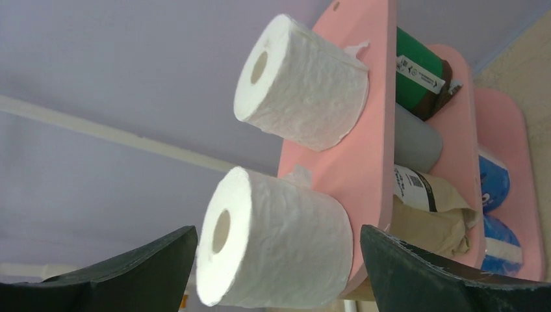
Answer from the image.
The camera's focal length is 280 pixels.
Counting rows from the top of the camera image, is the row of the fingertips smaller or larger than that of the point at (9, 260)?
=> Smaller.
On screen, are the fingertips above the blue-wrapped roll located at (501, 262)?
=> Yes.
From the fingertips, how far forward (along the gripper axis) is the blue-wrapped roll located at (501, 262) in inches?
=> Approximately 3.8 in.
